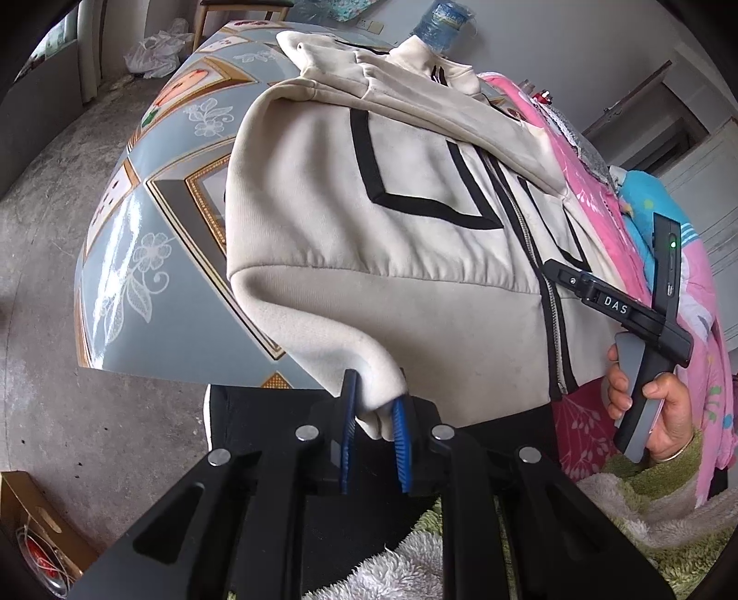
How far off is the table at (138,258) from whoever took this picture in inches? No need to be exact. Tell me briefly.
4 in from the camera.
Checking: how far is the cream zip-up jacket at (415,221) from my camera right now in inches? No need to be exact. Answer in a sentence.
The depth is 7 in.
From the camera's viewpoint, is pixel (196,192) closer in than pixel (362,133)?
Yes
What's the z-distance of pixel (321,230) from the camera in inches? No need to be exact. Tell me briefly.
Roughly 5 in from the viewpoint.
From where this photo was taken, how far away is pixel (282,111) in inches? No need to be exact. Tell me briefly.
Somewhere near 7 in.
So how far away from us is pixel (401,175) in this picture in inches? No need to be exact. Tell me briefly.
7 in.
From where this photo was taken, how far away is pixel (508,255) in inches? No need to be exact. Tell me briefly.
About 8 in.
